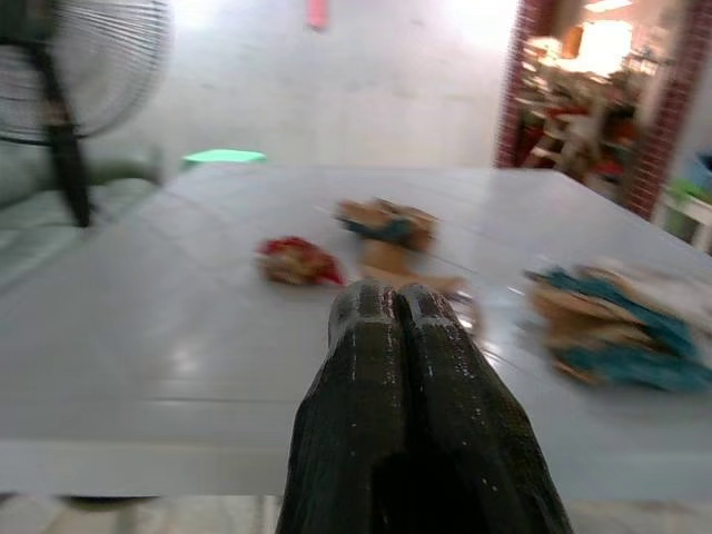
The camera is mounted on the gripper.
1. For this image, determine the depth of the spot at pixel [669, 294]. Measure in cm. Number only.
44.0
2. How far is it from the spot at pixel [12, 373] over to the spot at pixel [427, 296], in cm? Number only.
33.3
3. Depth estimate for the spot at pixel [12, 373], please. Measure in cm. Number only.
30.3
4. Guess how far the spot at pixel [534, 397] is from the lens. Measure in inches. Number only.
11.7
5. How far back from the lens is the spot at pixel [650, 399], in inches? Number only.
11.7
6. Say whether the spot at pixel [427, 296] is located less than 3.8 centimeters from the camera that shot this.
no
